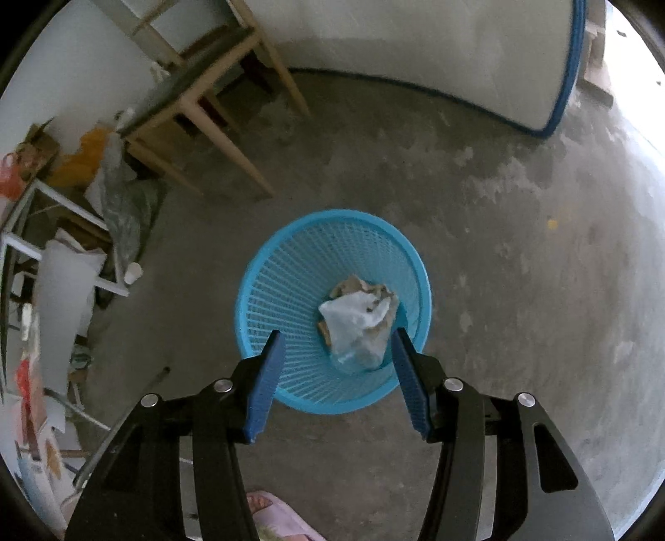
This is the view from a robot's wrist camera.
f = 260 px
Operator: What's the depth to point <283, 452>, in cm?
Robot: 44.6 centimetres
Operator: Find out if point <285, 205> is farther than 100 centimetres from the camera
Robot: no
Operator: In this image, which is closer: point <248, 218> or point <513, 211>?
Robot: point <513, 211>
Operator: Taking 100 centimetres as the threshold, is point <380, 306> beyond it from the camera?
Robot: no
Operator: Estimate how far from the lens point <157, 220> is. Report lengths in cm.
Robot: 88.5 centimetres
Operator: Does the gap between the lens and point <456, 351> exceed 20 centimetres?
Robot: yes
